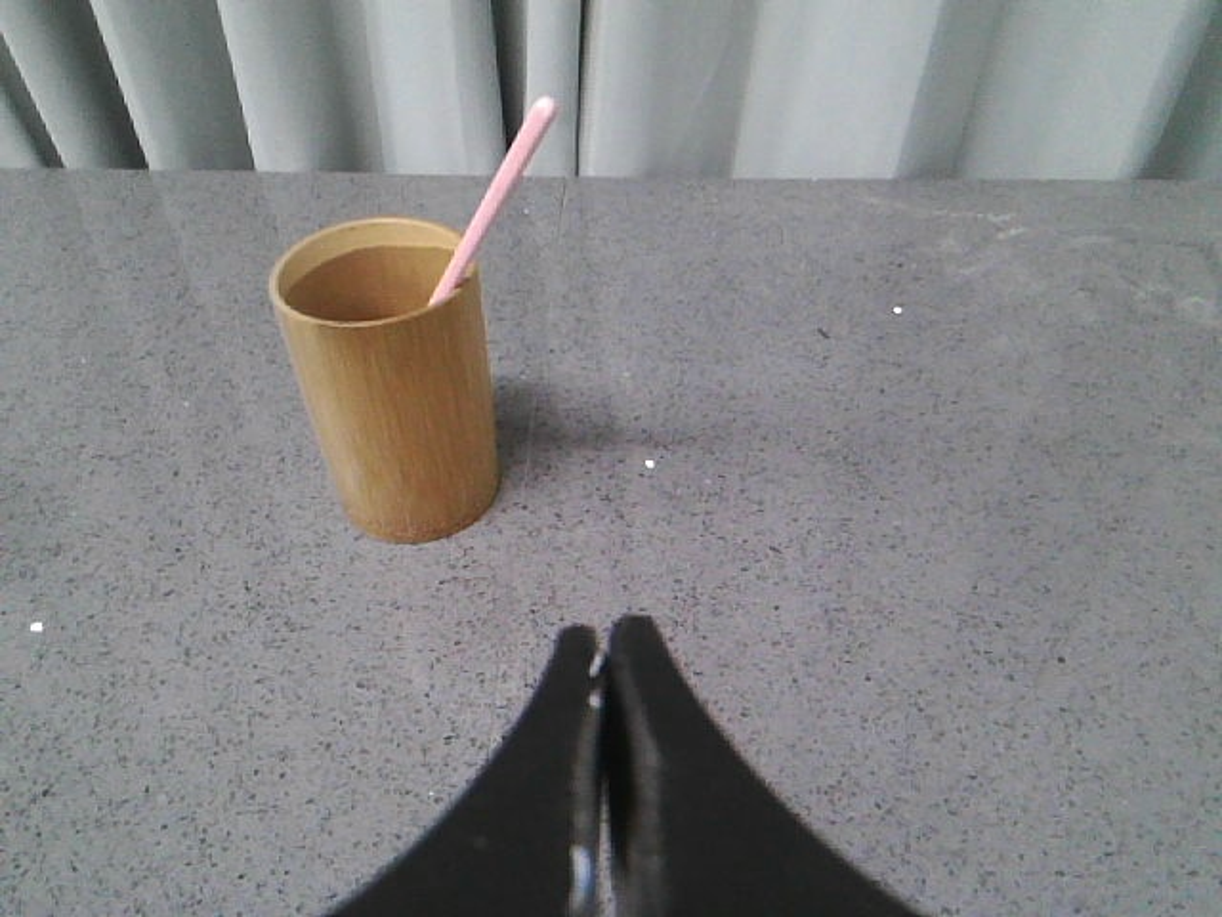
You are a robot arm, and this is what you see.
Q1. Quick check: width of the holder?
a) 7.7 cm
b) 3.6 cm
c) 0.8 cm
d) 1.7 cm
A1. a) 7.7 cm

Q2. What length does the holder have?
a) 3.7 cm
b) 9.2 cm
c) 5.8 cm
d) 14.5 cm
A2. d) 14.5 cm

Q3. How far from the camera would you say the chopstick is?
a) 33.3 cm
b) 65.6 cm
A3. a) 33.3 cm

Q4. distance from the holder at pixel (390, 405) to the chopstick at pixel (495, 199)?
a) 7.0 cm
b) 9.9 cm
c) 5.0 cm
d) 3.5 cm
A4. b) 9.9 cm

